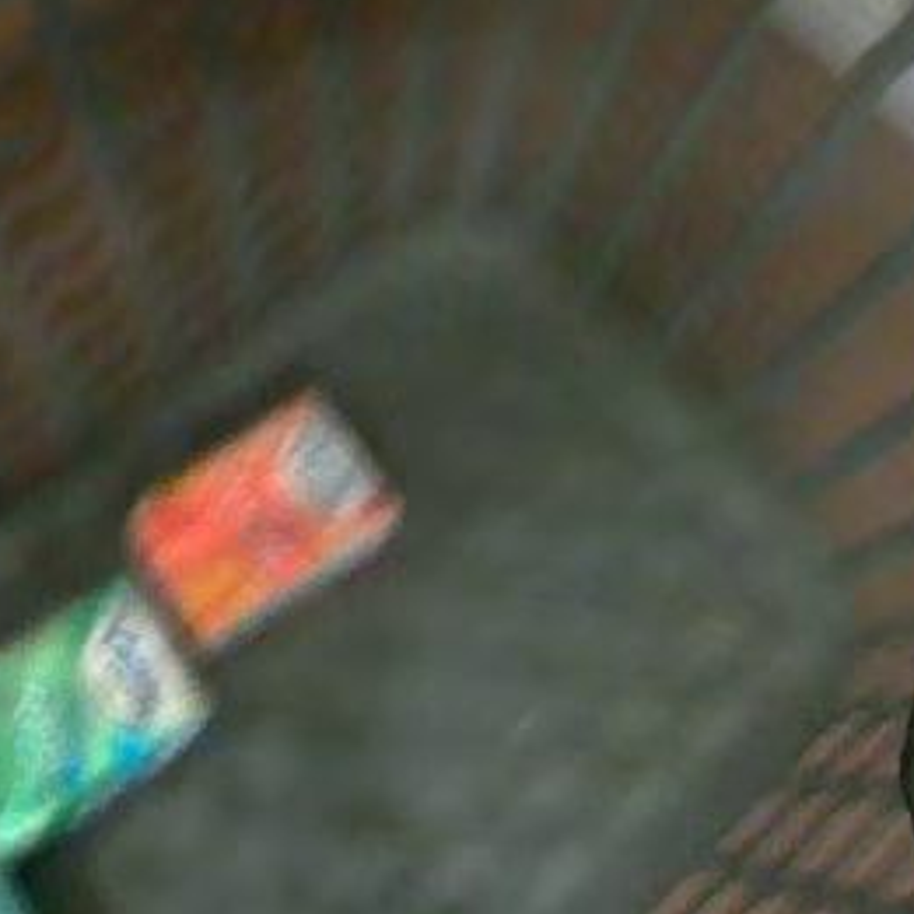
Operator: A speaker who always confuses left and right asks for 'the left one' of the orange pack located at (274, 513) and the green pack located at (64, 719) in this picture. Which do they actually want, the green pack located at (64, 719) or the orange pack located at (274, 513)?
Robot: the orange pack
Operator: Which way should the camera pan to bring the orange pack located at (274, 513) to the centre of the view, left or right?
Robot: left
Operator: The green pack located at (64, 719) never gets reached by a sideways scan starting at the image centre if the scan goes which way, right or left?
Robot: right
